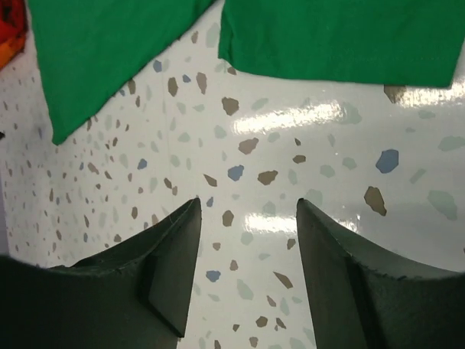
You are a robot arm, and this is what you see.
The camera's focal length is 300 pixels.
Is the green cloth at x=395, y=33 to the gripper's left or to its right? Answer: right
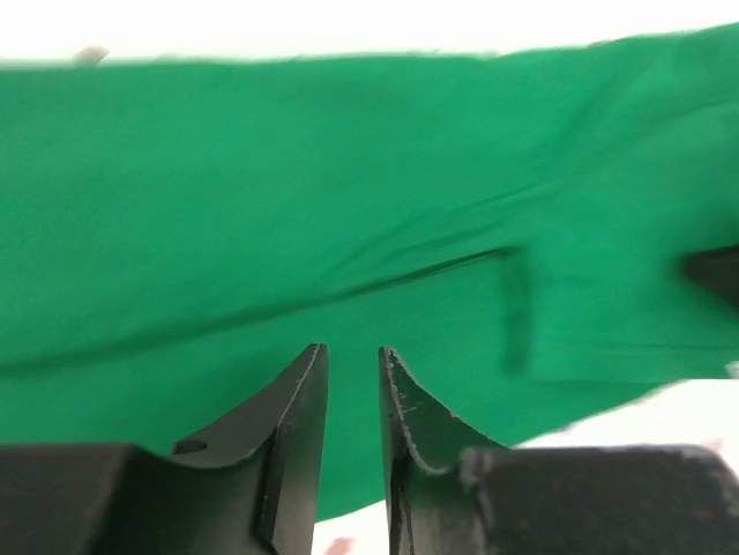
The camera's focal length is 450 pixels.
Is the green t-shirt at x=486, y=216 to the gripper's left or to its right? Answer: right
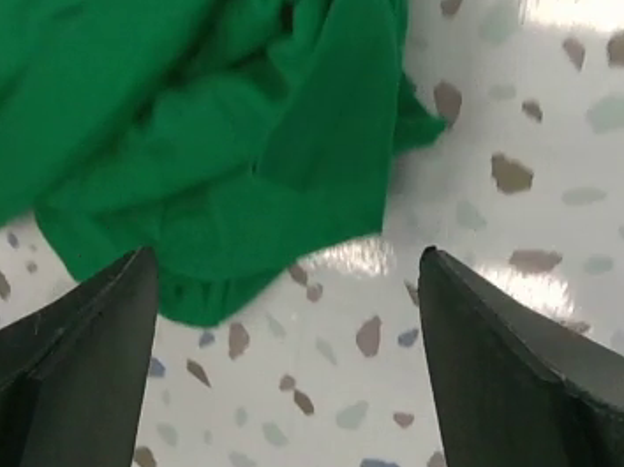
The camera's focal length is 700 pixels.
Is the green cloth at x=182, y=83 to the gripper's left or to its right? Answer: left
